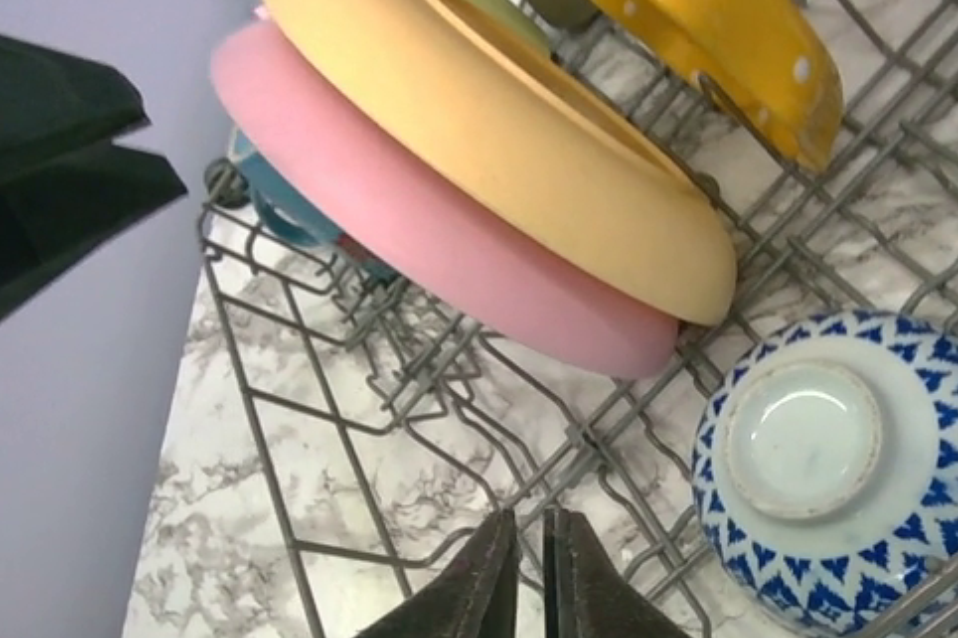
range to the smooth round pink plate at (398,207) from gripper tips - 10.9 centimeters
the patterned blue-white bowl at (867,440) observed depth - 21.7 centimeters
jaw tips to the pale yellow plate at (470,96) forward along the gripper's axis - 12.0 centimeters
end effector lateral offset to the patterned blue-white bowl at (867,440) - right 9.0 centimeters
